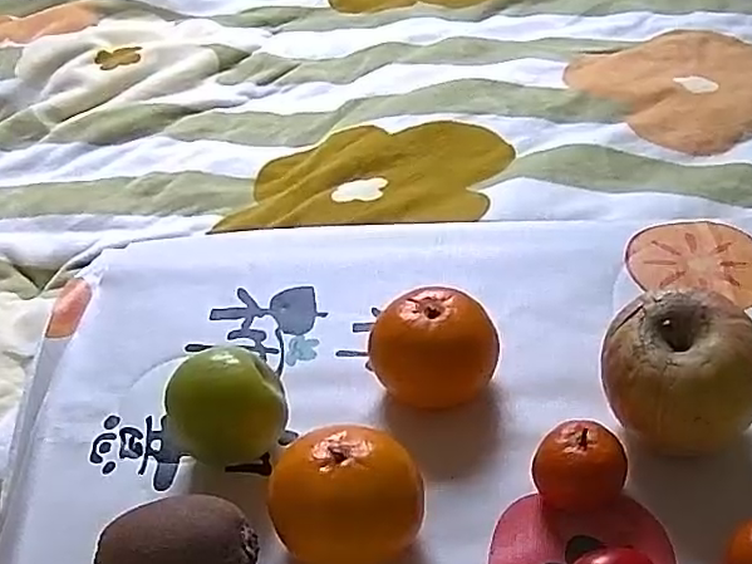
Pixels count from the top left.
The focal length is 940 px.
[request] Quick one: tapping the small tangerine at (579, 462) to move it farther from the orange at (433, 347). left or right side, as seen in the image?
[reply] left
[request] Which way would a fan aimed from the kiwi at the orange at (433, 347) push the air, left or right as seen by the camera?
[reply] right
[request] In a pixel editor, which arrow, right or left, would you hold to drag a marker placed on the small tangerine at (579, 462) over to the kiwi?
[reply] left
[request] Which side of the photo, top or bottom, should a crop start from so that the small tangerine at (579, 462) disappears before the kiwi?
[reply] top
